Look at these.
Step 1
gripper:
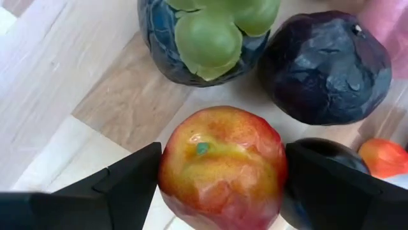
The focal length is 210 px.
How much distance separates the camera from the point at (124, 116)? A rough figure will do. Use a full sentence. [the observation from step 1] The distance from the camera to the point at (124, 116) is 12 centimetres.
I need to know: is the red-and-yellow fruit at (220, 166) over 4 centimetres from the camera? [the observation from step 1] yes
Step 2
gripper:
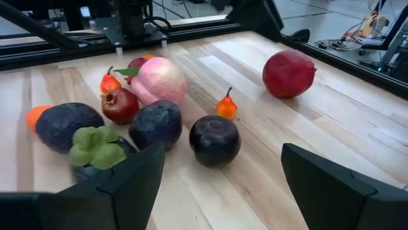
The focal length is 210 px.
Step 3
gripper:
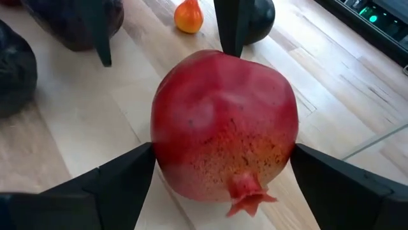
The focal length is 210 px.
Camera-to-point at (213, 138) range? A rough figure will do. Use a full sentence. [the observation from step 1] The estimated depth of the point at (213, 138) from the camera is 9 centimetres.
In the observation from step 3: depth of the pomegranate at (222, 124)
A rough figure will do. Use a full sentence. Looking through the camera, the pomegranate at (222, 124) is about 8 centimetres away.
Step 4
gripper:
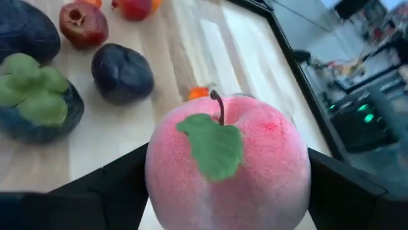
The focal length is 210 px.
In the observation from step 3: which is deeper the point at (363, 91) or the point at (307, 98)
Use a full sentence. Comparing how far the point at (363, 91) and the point at (307, 98) are from the camera, the farther is the point at (363, 91).
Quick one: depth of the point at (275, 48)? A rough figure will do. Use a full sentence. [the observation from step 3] The scene depth at the point at (275, 48) is 27 centimetres.
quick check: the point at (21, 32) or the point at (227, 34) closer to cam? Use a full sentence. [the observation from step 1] Of the point at (21, 32) and the point at (227, 34), the lower depth value goes to the point at (227, 34).
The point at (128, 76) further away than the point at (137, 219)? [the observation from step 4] yes
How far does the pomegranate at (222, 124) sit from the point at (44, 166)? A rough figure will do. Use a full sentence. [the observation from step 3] The distance of the point at (44, 166) from the pomegranate at (222, 124) is about 10 centimetres.
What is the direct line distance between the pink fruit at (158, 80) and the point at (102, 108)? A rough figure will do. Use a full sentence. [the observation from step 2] The Euclidean distance from the pink fruit at (158, 80) to the point at (102, 108) measures 8 centimetres.
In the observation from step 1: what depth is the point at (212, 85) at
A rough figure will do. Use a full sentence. The point at (212, 85) sits 10 centimetres from the camera.
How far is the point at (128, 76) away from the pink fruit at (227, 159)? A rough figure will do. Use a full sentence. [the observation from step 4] The real-world distance between the point at (128, 76) and the pink fruit at (227, 159) is approximately 16 centimetres.
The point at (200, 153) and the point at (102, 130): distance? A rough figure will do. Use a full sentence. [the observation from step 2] distance from the point at (200, 153) to the point at (102, 130) is roughly 10 centimetres
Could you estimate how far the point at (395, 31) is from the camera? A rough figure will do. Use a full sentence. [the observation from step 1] The camera is separated from the point at (395, 31) by 12 centimetres.
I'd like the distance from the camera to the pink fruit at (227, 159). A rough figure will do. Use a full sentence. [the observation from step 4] The z-distance from the camera to the pink fruit at (227, 159) is 7 centimetres.
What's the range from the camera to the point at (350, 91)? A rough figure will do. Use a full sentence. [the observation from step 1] The camera is separated from the point at (350, 91) by 10 centimetres.
